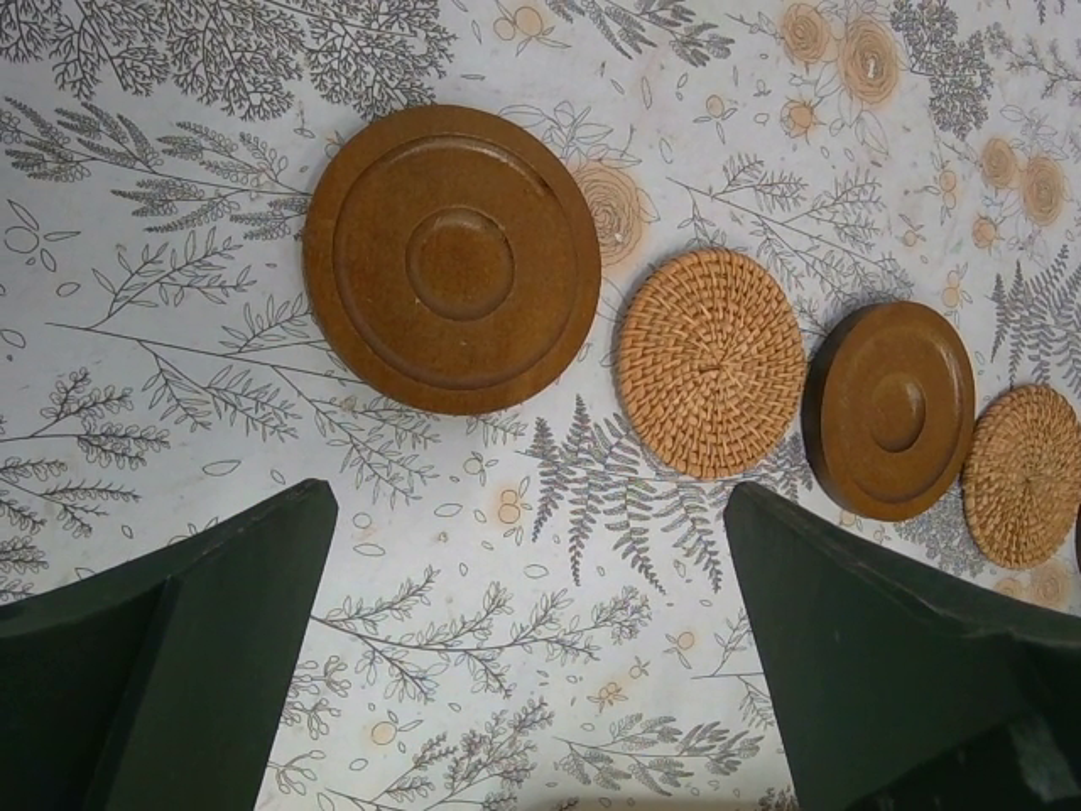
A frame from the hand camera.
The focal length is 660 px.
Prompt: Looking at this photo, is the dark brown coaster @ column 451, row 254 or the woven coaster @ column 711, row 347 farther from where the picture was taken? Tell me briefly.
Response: The woven coaster is farther.

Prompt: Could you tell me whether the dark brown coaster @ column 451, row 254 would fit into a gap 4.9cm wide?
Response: No

